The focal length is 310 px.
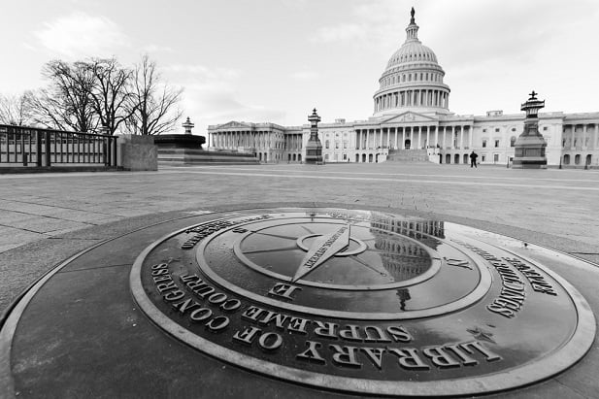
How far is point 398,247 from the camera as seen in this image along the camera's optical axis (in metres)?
2.56

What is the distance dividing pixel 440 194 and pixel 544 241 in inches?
165

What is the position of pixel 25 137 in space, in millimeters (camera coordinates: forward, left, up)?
(11375, 9964, 2261)

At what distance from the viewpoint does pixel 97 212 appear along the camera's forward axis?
4.19 m

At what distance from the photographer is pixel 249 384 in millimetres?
1050

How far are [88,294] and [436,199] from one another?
599cm

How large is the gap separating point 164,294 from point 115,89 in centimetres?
4427

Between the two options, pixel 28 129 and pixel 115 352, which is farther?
pixel 28 129

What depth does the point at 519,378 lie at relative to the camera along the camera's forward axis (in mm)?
1074

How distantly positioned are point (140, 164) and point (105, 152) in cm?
146

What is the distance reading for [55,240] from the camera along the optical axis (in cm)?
274

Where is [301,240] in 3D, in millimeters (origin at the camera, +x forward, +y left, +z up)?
(2645, -16, -345)

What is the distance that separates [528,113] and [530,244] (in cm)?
3366

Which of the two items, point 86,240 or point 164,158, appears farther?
point 164,158

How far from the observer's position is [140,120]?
4275 centimetres

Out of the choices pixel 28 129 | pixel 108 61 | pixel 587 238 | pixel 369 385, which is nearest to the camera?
pixel 369 385

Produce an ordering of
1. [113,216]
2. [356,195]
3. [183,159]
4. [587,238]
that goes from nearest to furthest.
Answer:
[587,238] < [113,216] < [356,195] < [183,159]

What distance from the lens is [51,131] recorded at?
11555 mm

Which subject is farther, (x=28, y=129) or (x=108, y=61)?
(x=108, y=61)

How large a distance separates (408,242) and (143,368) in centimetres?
221

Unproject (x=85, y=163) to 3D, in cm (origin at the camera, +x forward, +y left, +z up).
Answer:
(1336, 913, 154)

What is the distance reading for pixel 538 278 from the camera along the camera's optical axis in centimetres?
199

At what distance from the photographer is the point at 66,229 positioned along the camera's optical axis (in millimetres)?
3201
